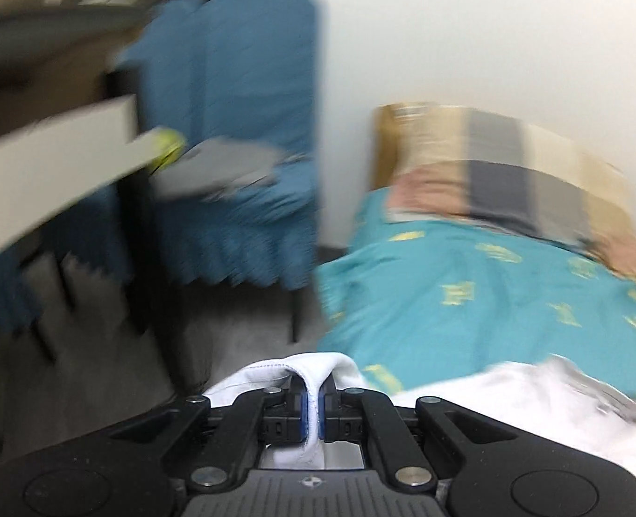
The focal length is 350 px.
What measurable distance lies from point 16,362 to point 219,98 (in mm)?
988

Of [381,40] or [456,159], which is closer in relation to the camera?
[456,159]

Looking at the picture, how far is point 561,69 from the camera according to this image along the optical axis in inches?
31.76

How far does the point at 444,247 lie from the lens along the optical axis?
0.574 meters

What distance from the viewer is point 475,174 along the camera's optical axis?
2.395 ft

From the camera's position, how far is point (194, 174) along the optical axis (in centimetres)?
70.1

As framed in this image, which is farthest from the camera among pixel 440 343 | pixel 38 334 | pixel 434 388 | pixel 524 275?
pixel 38 334

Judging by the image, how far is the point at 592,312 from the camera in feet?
1.528

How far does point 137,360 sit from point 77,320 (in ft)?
0.958

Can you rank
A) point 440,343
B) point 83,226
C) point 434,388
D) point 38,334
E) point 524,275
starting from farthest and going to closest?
point 38,334 → point 83,226 → point 524,275 → point 440,343 → point 434,388

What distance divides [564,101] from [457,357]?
3.451 feet

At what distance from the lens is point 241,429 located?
75mm

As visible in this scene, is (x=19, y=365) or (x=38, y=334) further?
(x=38, y=334)

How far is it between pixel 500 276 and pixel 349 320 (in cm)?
29.3

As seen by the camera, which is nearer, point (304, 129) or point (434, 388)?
point (434, 388)

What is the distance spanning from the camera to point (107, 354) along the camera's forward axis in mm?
784

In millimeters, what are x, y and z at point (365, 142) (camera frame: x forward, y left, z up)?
(990, -140, 344)

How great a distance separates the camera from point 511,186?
72.5 centimetres

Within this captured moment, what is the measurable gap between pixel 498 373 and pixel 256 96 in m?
0.960

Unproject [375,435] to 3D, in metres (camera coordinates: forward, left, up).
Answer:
(0.073, -0.014, -0.041)

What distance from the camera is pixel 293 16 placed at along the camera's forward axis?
0.857 m

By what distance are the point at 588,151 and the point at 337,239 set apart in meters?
0.936

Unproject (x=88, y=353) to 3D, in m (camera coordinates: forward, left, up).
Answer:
(0.776, 0.627, -0.243)
